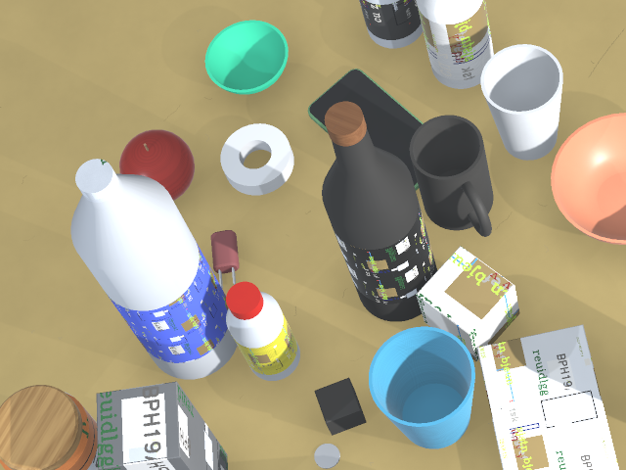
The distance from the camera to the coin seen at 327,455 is 4.8 feet.
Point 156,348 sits 4.8 feet from the camera.
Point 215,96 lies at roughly 5.5 feet from the camera.
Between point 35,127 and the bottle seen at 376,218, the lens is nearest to the bottle seen at 376,218.
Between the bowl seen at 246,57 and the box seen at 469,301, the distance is 1.3 feet.
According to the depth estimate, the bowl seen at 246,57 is 5.5 feet from the camera.
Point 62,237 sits 5.3 feet from the camera.
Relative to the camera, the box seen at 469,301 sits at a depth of 4.8 feet.
